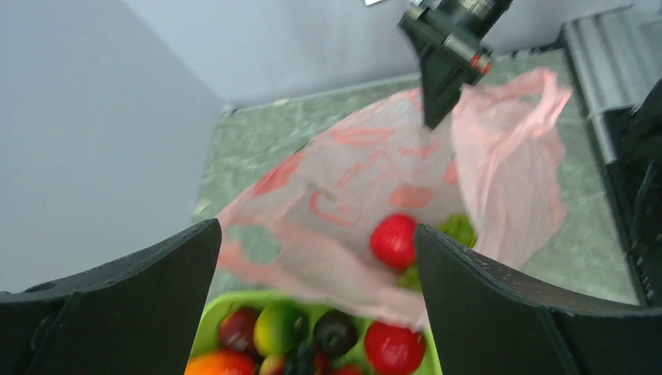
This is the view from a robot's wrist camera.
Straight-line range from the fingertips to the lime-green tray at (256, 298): 0.380 m.
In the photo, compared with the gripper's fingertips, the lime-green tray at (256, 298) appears lower.
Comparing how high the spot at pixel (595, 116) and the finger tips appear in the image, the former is higher.
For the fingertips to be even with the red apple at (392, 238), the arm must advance 0.157 m.
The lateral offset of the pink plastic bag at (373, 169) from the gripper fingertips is 0.059 m right.
